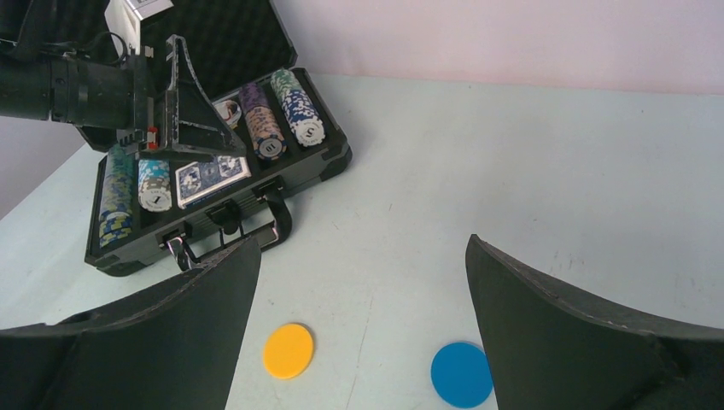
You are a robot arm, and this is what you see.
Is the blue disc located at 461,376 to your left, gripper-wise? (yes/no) no
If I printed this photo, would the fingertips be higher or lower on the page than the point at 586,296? higher
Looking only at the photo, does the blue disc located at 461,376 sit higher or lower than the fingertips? lower
